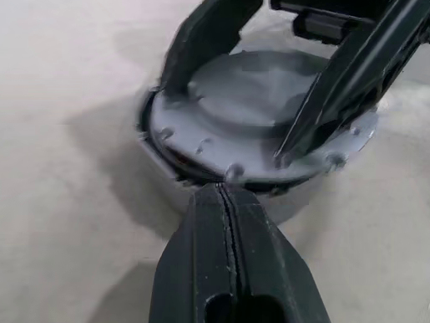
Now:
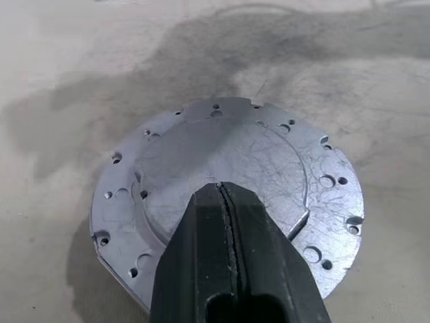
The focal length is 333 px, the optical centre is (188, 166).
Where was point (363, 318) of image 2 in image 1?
[352, 241]
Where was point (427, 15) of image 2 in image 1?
out of view
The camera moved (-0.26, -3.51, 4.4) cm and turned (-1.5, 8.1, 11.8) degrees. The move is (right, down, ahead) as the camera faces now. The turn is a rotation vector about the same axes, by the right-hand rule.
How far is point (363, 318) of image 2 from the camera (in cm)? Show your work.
Match in image 1: (352, 241)
Lens distortion: small
Corrected for the turn = (352, 241) rotated by (1.5, -8.1, -11.8) degrees = (307, 200)
Disparity in y = 200 − 318 = -118 px
Pixels from centre = 200 − 166 = 34 px
Depth = (focal length × move down − pixels from centre × move ahead) / disparity = (333 × (-3.51) − 34 × 4.4) / (-118) = (-1168.83 − 149.6) / (-118) = -1318.43 / (-118) = 11.2 cm
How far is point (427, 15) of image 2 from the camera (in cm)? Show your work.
Match in image 1: out of view, so can't triangulate
Estimated depth ≈ 22.4 cm
